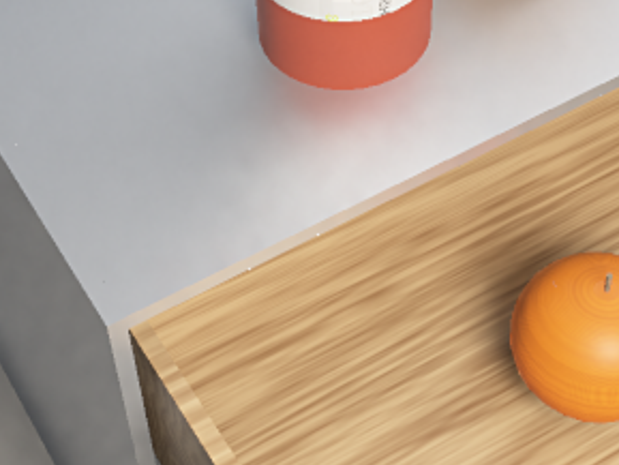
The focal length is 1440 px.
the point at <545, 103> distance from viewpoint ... 60.3 centimetres.
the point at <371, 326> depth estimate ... 69.2 centimetres.
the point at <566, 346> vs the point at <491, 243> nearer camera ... The point at <566, 346>.
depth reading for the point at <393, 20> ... 58.7 centimetres.
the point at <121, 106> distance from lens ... 60.9 centimetres.
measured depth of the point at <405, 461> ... 64.8 centimetres.
